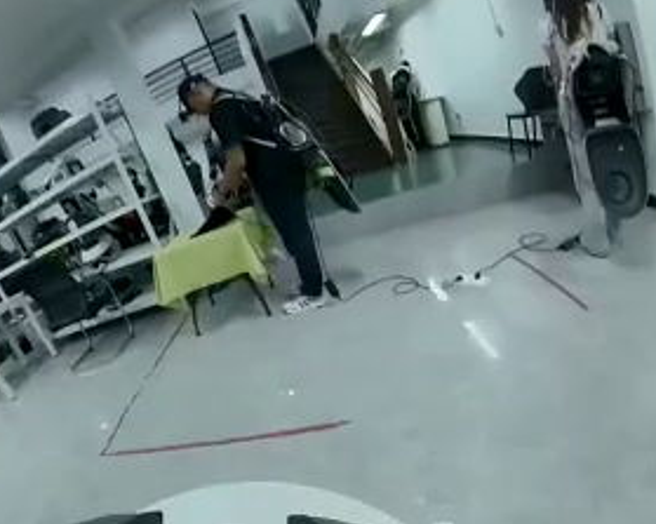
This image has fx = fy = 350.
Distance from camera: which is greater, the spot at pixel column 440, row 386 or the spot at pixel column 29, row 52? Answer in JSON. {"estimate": "spot at pixel column 29, row 52"}
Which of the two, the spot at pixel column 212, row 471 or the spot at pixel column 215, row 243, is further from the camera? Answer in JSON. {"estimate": "spot at pixel column 215, row 243"}
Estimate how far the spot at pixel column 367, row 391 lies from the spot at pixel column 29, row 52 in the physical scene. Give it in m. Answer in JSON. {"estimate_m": 4.44}
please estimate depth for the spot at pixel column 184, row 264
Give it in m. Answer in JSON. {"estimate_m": 2.32}
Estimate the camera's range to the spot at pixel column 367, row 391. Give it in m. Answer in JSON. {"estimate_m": 1.57}
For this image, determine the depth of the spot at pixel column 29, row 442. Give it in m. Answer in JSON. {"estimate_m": 1.65}
